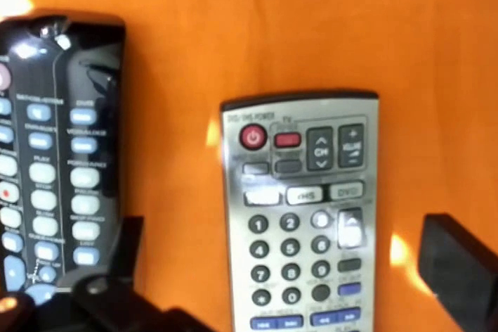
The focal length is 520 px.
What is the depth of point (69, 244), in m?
0.172
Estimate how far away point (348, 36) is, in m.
0.175
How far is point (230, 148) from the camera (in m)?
0.169
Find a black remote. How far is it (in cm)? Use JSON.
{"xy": [52, 141], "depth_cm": 16.3}
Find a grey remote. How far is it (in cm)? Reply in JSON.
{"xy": [299, 204], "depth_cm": 17.0}
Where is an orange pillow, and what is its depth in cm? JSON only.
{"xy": [186, 35], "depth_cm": 17.3}
